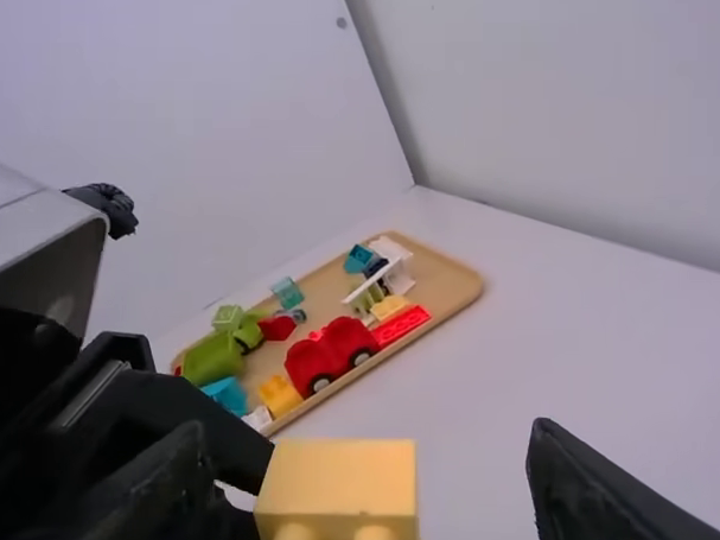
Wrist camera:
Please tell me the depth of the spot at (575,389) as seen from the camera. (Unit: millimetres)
about 359 mm
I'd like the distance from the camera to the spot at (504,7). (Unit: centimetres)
about 50 cm
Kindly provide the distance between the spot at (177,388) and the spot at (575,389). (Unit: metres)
about 0.33 m
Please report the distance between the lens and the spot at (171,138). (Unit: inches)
about 27 in
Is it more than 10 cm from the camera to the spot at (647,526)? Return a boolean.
false
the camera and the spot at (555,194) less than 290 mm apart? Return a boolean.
false
